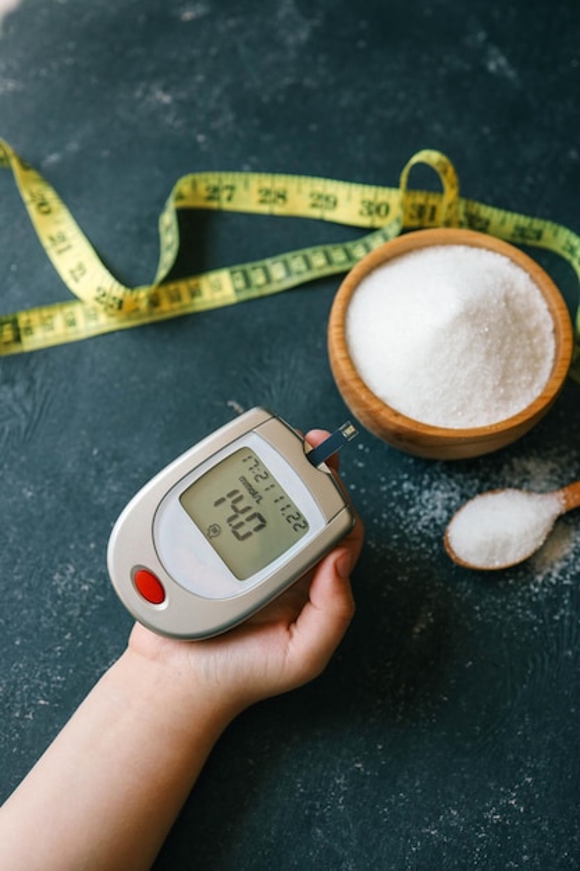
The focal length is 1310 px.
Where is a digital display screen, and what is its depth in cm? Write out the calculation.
Position in the image: (244, 512)
Edge pixels: (210, 469), (277, 557)
Span in pixels = sqrt((277 - 210)^2 + (557 - 469)^2) = 111 px
Real span ≈ 4.3 cm
Distance from the camera = focal length * real span / span in pixels = 1310 * 4.3 / 111 = 50.7 cm
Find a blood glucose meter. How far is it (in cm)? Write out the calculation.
Position in the image: (228, 528)
Edge pixels: (125, 605), (353, 427)
Span in pixels = sqrt((353 - 125)^2 + (605 - 427)^2) = 289 px
Real span ≈ 11.4 cm
Distance from the camera = focal length * real span / span in pixels = 1310 * 11.4 / 289 = 51.7 cm
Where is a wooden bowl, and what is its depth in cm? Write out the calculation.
Position in the image: (415, 429)
Edge pixels: (337, 379), (570, 334)
Span in pixels = sqrt((570 - 337)^2 + (379 - 334)^2) = 237 px
Real span ≈ 10.0 cm
Distance from the camera = focal length * real span / span in pixels = 1310 * 10.0 / 237 = 55.3 cm
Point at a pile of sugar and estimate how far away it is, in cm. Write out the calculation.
Position in the image: (452, 337)
Edge pixels: (347, 315), (552, 356)
Span in pixels = sqrt((552 - 347)^2 + (356 - 315)^2) = 209 px
Real span ≈ 8.9 cm
Distance from the camera = focal length * real span / span in pixels = 1310 * 8.9 / 209 = 55.8 cm
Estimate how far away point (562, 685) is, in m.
0.561
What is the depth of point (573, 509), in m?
0.588
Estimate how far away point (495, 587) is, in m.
0.577
